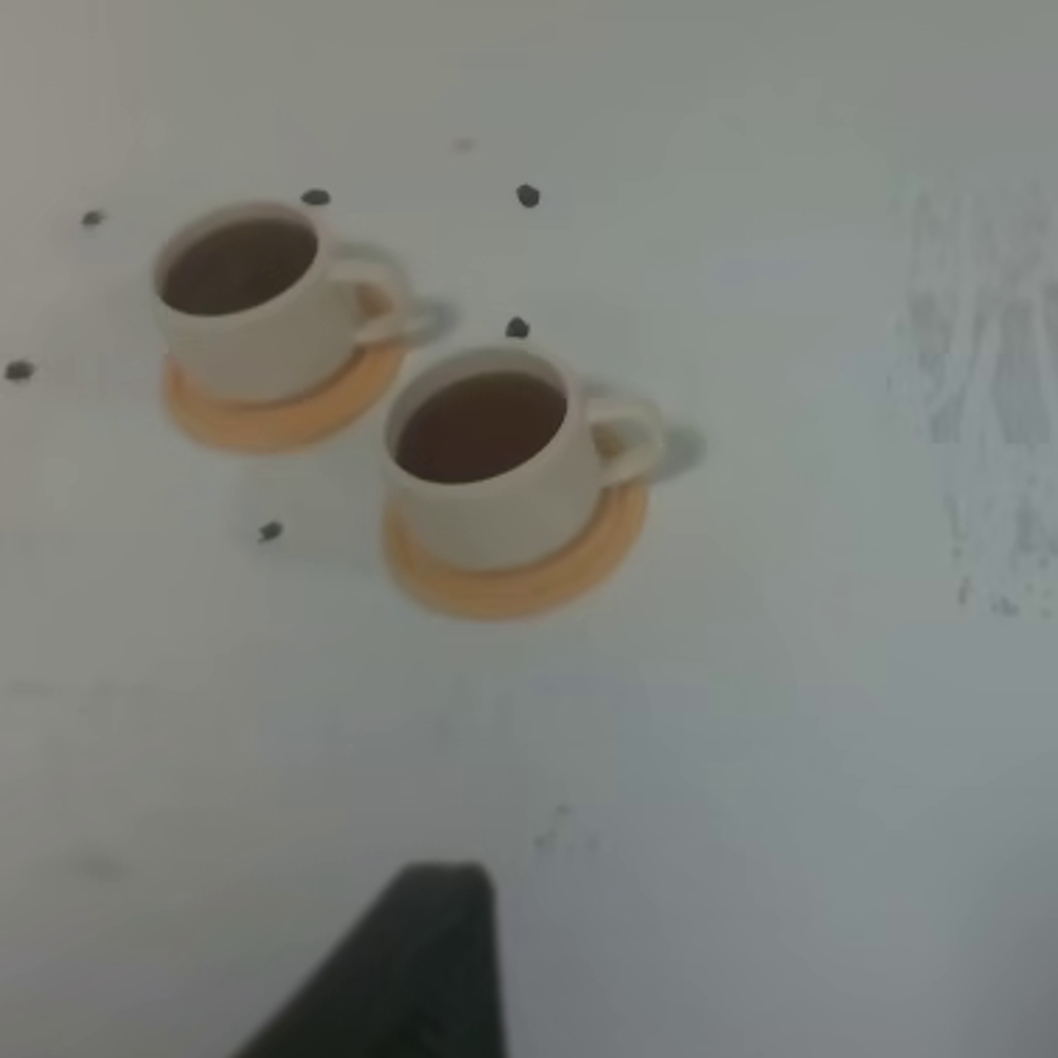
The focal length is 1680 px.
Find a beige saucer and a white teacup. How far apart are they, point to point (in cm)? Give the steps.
Beige saucer: at (262, 430), depth ~ 49.8 cm
White teacup: at (512, 517), depth ~ 43.1 cm
Difference in the image plane ~ 8.4 cm
Depth difference = 49.8 - 43.1 = 6.7 cm
Total distance = sqrt(difference in the image plane**2 + depth difference**2) = sqrt(8.4**2 + 6.7**2) = 10.7 cm
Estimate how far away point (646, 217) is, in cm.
54.5
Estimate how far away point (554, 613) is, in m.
0.445
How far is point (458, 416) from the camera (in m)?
0.456
